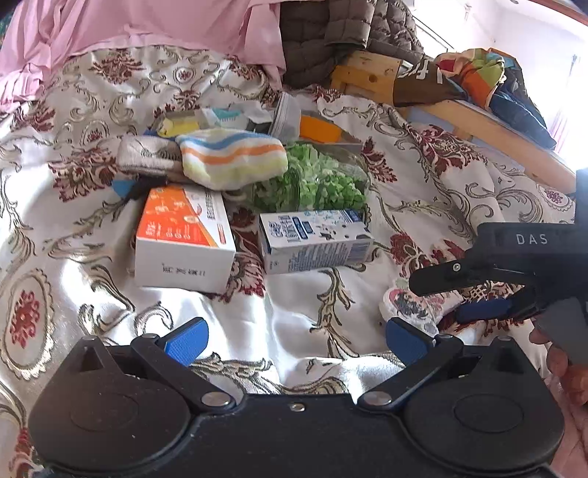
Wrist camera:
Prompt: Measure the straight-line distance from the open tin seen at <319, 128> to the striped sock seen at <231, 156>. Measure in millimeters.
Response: 245 mm

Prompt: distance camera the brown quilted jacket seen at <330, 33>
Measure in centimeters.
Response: 63.2 cm

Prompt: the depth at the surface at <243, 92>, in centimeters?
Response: 62.2 cm

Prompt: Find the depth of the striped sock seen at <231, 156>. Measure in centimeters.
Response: 28.1 cm

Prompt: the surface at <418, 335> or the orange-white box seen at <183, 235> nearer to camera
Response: the surface at <418, 335>

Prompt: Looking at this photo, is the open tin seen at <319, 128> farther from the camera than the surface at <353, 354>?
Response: yes

